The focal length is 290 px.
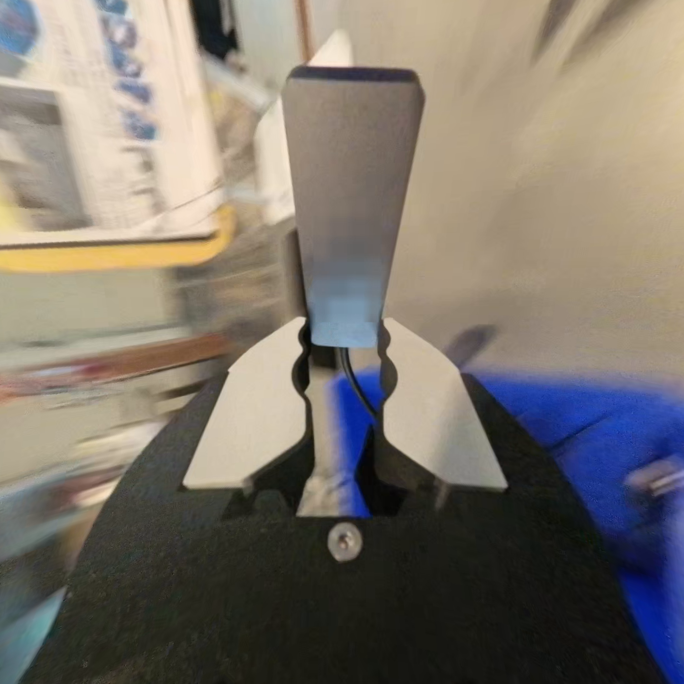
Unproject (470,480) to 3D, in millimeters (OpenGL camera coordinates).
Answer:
(28, -30, -63)

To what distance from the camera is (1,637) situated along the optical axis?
102.05 inches

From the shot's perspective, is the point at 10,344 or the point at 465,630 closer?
the point at 465,630

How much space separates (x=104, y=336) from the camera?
2950 mm

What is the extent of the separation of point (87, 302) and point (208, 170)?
11.604 ft

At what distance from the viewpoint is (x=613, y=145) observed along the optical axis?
0.21m

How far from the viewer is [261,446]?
70 mm

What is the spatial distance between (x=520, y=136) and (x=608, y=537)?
36.9cm

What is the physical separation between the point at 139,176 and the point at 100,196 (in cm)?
4.4

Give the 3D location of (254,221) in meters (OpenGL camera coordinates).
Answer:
(-0.546, 0.758, -1.798)

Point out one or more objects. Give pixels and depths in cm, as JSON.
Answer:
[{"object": "blue bin", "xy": [555, 425], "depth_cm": 27.5}, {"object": "flat grey USB hub", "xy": [351, 185], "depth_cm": 8.3}]

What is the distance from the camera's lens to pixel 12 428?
256.8 centimetres

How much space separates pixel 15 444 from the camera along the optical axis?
8.473 ft

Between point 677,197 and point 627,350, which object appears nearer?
point 677,197

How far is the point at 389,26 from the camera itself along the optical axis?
1.022 ft

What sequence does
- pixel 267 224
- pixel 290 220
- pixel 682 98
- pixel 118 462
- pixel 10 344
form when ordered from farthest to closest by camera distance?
pixel 10 344, pixel 118 462, pixel 267 224, pixel 290 220, pixel 682 98

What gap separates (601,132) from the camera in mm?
217

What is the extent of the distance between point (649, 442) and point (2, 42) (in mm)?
647
